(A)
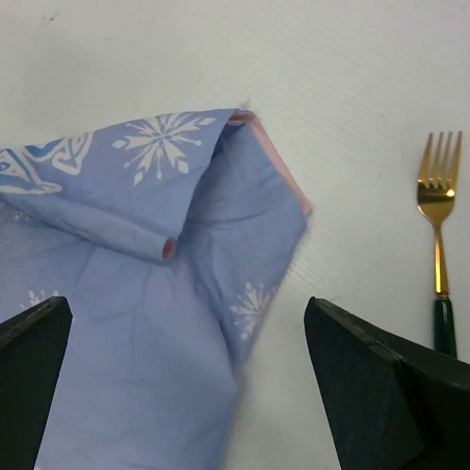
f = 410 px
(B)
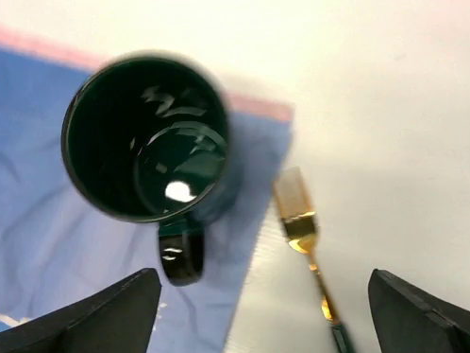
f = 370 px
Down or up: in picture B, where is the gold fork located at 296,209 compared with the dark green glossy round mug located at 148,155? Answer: down
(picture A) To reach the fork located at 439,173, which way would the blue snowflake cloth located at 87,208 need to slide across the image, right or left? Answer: right
